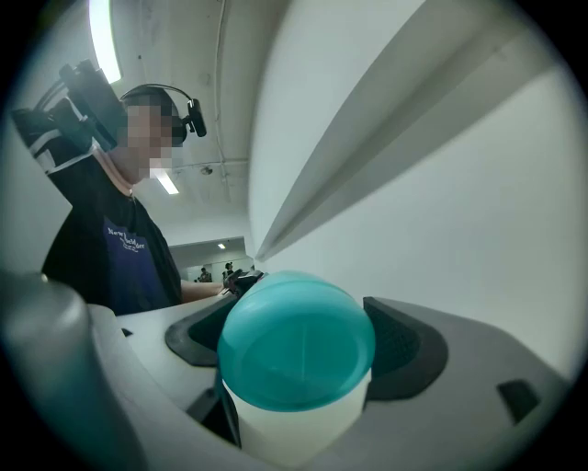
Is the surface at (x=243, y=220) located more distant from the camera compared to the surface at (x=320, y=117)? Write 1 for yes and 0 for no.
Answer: 1
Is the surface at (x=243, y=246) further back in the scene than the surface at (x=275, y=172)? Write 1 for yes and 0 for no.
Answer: 1
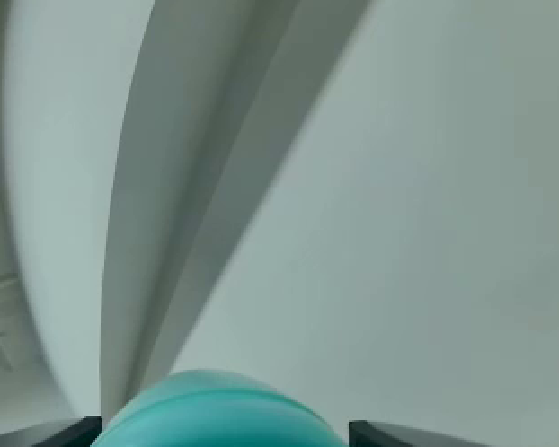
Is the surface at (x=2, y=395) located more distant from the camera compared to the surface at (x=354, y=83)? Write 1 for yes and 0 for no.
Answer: 1
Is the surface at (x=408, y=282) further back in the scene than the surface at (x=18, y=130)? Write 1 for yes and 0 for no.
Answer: 0
